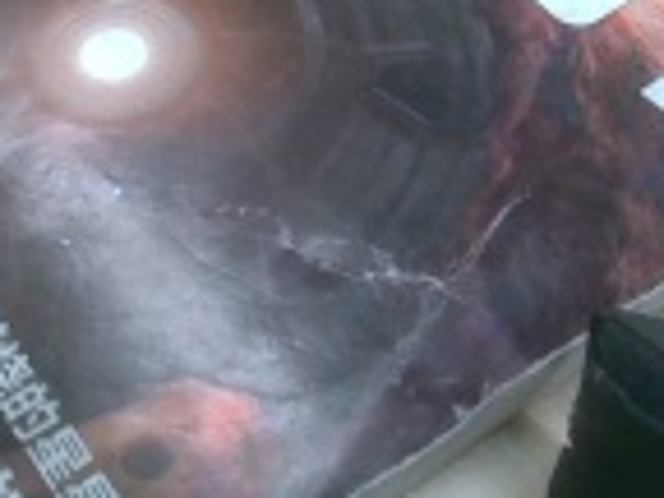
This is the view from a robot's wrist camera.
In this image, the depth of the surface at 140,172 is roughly 12.0 centimeters.
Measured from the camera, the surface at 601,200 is 12.6 centimeters away.
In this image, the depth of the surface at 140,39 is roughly 13.0 centimeters.
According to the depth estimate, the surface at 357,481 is 10.5 centimeters from the camera.
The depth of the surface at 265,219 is 11.9 centimeters.
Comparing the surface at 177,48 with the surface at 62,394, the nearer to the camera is the surface at 62,394.
